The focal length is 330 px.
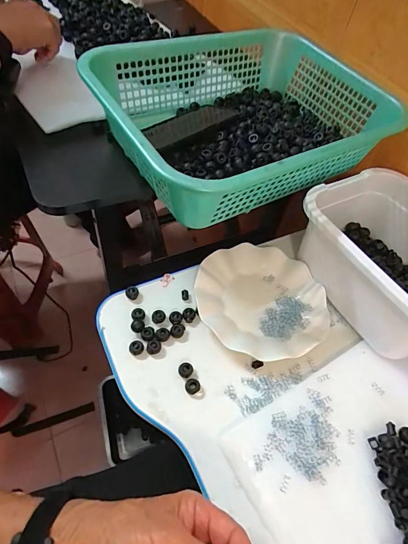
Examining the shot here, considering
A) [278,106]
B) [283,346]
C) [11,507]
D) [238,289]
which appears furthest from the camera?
[278,106]

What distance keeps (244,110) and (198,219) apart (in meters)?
0.272

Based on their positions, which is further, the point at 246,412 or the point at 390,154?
the point at 390,154

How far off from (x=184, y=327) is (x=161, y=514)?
215mm

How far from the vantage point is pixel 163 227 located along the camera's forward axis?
1404 mm

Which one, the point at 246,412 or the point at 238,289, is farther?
the point at 238,289

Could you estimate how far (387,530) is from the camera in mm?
329

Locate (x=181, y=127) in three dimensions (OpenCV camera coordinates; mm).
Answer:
(-38, -244, 562)

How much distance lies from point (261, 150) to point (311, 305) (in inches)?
8.98

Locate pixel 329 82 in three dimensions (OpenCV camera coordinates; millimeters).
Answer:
(205, -311, 542)

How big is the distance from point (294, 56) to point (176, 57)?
21.4 cm

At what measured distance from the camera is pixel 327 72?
53.8 cm

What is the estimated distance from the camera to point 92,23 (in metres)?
0.615

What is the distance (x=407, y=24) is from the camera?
44.2cm

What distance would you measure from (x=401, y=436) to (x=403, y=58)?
49.5 centimetres

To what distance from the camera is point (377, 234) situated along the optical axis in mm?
552

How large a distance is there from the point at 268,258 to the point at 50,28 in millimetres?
484

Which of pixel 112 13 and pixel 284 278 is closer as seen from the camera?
pixel 284 278

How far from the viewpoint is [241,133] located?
1.601 feet

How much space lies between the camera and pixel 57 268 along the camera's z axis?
1.251 metres

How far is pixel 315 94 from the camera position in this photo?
563 millimetres

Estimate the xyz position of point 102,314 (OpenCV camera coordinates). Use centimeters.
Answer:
(-13.6, 5.7, 44.3)

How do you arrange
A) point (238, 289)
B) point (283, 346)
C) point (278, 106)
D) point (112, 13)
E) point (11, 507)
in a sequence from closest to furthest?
point (11, 507) < point (283, 346) < point (238, 289) < point (278, 106) < point (112, 13)
